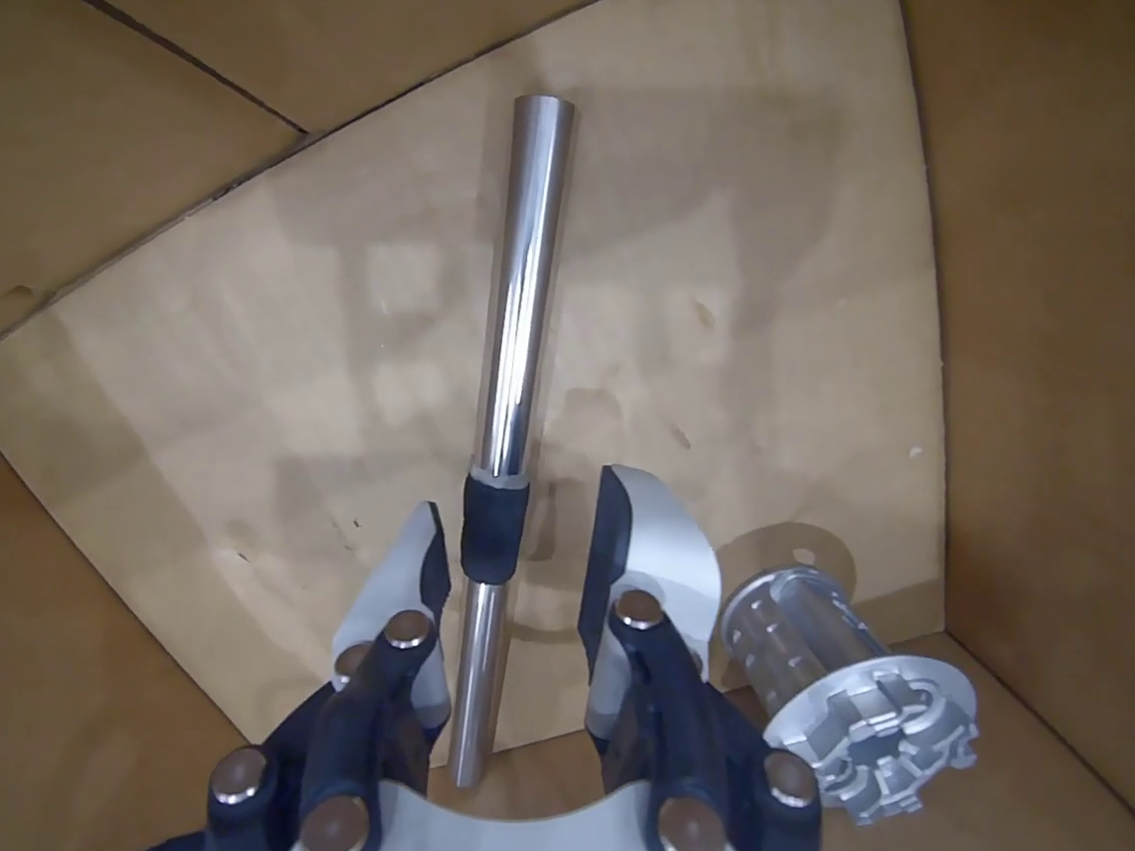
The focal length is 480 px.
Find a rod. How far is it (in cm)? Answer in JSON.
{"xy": [520, 296], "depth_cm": 12.4}
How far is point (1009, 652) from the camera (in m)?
0.154
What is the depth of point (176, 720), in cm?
16.7
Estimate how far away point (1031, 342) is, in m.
0.114
